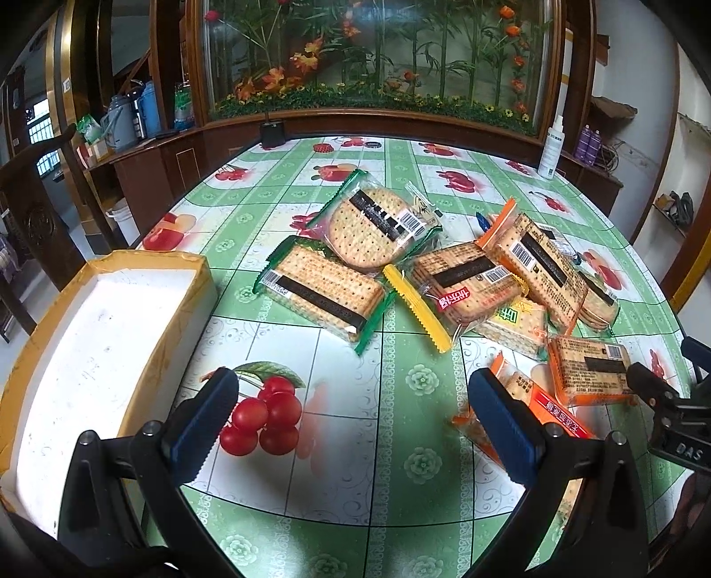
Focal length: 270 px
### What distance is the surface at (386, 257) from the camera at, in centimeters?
21.5cm

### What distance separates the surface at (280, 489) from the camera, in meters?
0.119m

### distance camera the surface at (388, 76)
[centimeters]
95.6cm

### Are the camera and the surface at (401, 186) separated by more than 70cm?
no

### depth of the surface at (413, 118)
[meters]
1.017m

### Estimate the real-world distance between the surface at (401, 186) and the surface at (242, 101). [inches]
45.7in

